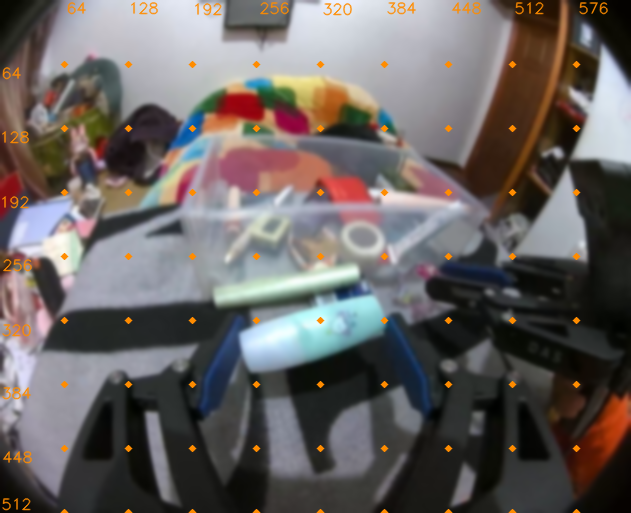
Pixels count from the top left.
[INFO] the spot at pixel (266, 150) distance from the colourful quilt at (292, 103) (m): 0.625
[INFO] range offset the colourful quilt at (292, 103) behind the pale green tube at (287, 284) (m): 0.557
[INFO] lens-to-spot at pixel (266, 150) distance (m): 0.251
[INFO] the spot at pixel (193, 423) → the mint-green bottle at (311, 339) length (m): 0.063
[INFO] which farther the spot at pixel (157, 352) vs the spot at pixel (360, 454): spot at pixel (157, 352)
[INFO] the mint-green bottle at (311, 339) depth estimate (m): 0.102
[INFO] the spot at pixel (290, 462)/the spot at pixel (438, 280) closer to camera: spot at pixel (290, 462)
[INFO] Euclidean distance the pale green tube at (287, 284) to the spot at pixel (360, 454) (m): 0.120
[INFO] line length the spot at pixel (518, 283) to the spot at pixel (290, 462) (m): 0.198
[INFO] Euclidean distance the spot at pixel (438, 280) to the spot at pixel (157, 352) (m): 0.193
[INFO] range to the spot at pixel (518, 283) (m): 0.140
